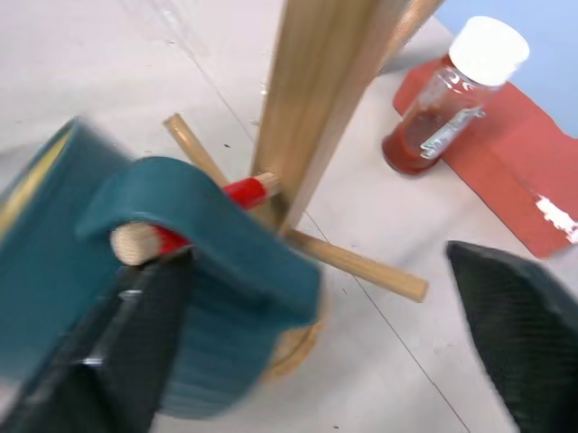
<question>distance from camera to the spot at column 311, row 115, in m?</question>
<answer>about 0.101 m</answer>
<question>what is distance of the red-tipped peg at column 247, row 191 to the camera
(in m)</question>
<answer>about 0.111 m</answer>
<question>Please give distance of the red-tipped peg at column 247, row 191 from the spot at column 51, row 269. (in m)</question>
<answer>about 0.055 m</answer>
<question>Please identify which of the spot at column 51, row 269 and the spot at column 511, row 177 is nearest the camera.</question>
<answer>the spot at column 51, row 269</answer>
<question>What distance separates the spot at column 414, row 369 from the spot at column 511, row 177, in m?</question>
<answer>about 0.195 m</answer>
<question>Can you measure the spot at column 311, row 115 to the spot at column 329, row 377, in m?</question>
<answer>about 0.206 m</answer>
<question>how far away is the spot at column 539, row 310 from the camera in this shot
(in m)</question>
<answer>about 0.066 m</answer>
